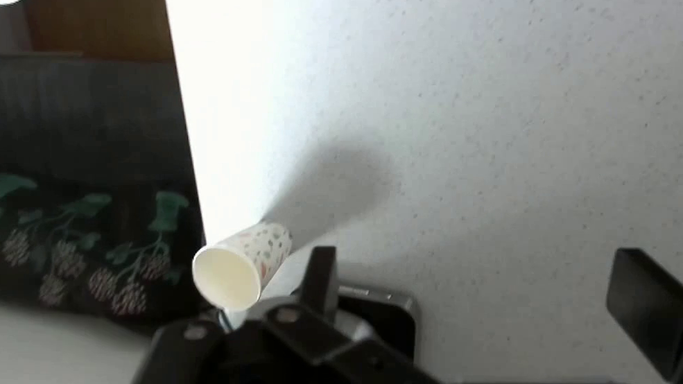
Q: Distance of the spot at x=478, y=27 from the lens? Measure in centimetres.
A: 50.9
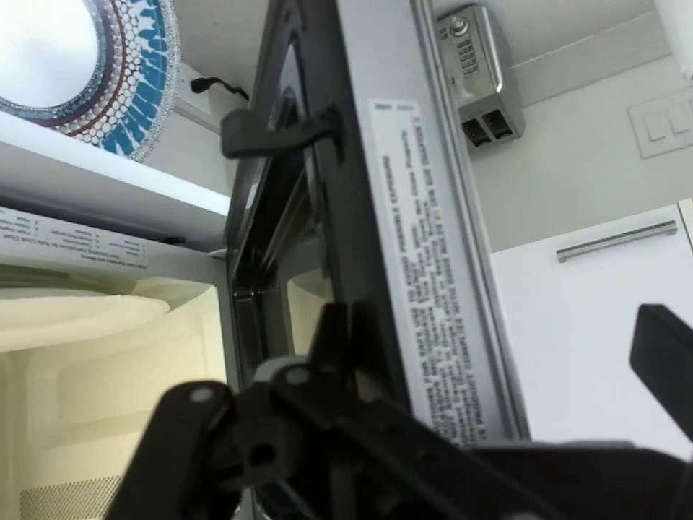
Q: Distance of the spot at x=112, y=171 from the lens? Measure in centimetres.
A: 37.5
